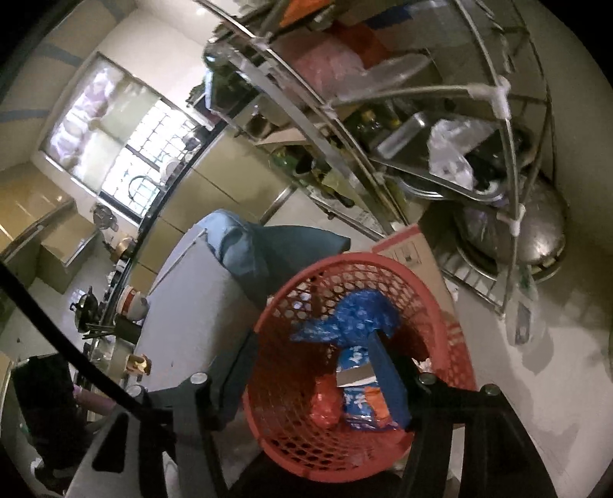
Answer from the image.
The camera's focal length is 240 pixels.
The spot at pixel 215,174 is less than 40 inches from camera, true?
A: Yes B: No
B
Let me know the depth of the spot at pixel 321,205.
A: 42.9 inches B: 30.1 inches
A
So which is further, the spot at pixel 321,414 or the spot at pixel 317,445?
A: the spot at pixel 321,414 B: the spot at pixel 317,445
A
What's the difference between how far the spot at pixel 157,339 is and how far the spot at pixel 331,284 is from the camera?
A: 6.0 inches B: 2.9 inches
A
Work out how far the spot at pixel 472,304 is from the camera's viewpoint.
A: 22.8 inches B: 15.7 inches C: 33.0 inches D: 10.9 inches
A
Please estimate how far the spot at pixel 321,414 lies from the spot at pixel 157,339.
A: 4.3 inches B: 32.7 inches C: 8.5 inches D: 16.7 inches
D
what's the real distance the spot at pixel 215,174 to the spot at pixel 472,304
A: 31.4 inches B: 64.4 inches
B
